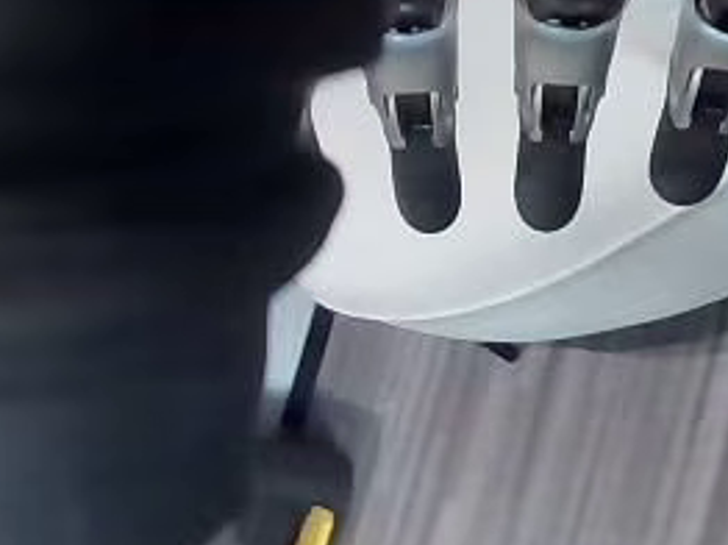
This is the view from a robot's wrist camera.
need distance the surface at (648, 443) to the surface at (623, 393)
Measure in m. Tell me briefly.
It's about 0.081 m.

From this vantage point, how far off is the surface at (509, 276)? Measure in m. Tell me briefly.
Its depth is about 0.640 m.

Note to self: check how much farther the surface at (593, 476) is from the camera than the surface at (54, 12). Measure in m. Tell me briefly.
by 0.904 m

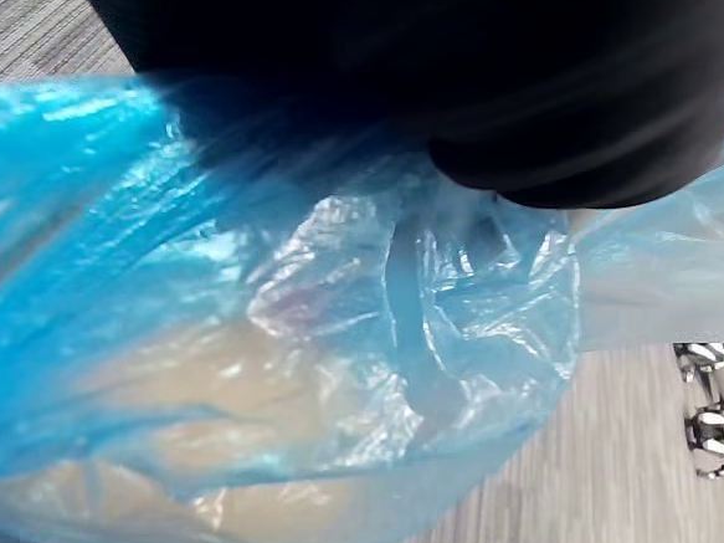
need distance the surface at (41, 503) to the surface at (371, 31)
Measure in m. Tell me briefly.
It's about 0.138 m.

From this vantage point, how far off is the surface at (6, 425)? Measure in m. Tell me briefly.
Its depth is about 0.089 m.

